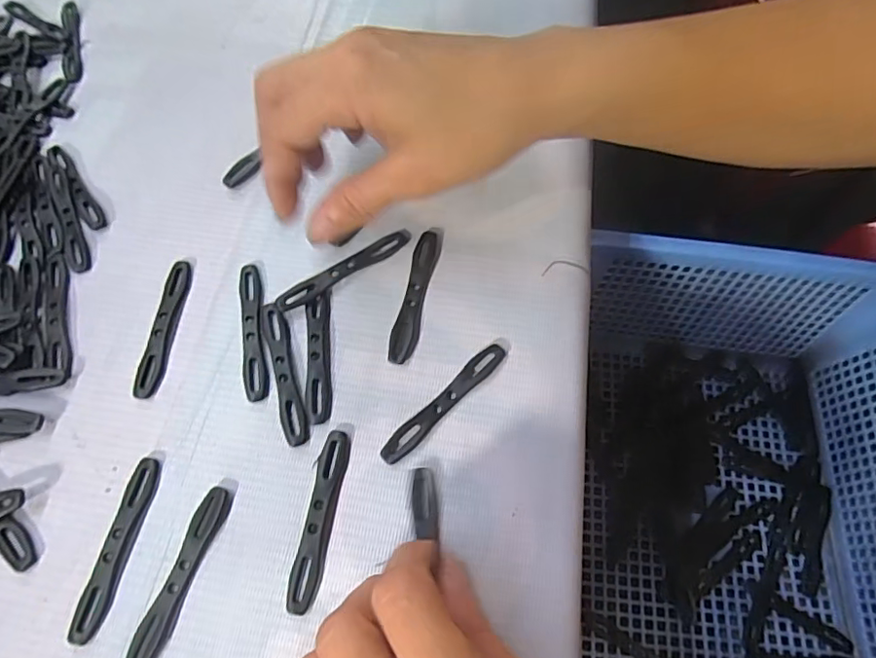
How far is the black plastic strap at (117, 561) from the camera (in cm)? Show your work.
Edges: (156, 457), (77, 645)
Real size ≈ 8.1 cm
Apparent size = √((156 - 77)² + (645 - 457)²) = 204 px
Focal length ≈ 540 px
Depth = focal length · real size / apparent size = 540 · 8.1 / 204 = 21.4 cm
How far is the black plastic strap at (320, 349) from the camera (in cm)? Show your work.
Edges: (318, 296), (318, 425)
Real size ≈ 5.8 cm
Apparent size = 425 - 296 = 129 px
Depth = focal length · real size / apparent size = 540 · 5.8 / 129 = 24.3 cm
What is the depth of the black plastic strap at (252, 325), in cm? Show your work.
Edges: (251, 264), (256, 402)
Real size ≈ 6.4 cm
Apparent size = √((256 - 251)² + (402 - 264)²) = 138 px
Depth = focal length · real size / apparent size = 540 · 6.4 / 138 = 25.0 cm
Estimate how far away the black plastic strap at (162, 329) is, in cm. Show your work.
Edges: (186, 260), (141, 399)
Real size ≈ 6.8 cm
Apparent size = √((186 - 141)² + (399 - 260)²) = 146 px
Depth = focal length · real size / apparent size = 540 · 6.8 / 146 = 25.2 cm
